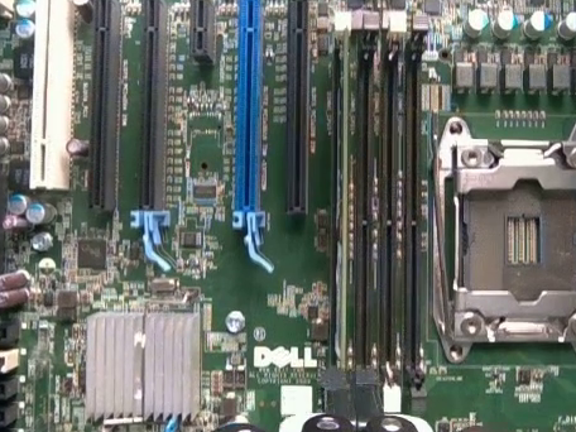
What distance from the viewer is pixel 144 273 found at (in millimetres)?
218

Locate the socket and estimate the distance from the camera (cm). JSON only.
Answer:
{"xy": [527, 231], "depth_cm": 20.4}

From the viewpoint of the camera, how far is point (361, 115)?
210 millimetres

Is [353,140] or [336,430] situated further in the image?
[353,140]

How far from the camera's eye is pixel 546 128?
8.12 inches

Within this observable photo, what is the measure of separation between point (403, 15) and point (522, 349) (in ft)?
0.49

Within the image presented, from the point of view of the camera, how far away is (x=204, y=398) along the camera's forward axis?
216 millimetres

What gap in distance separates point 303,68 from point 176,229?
0.09 m

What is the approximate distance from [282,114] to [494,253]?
0.355ft

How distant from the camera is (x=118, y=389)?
8.27 inches

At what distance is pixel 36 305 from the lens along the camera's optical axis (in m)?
0.22

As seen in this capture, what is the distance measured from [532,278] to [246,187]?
0.13 m

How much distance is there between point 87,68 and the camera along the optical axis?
22.0cm

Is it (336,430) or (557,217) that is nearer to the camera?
(336,430)

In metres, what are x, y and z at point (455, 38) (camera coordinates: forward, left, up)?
(0.209, -0.073, 0.077)

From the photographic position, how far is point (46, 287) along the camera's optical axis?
0.22 meters

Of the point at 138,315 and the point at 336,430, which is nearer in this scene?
the point at 336,430

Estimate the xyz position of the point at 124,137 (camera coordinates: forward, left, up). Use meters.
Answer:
(0.218, 0.070, 0.034)
